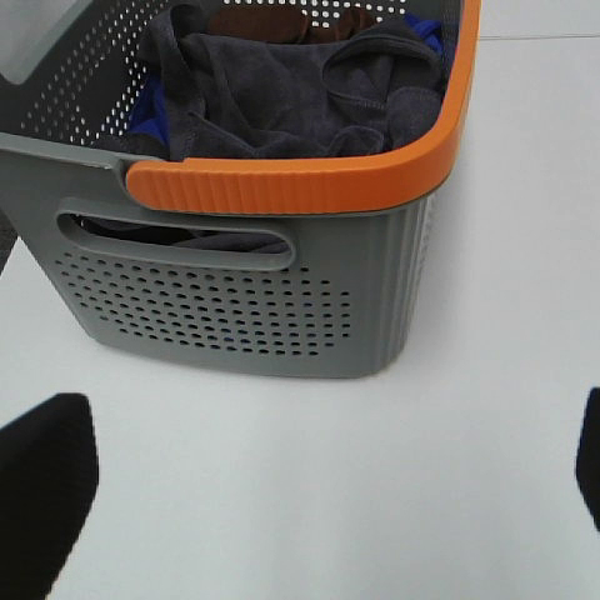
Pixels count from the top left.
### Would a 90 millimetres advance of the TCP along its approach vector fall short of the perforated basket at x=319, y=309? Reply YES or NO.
YES.

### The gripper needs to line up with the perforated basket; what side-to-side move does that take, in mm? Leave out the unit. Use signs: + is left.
7

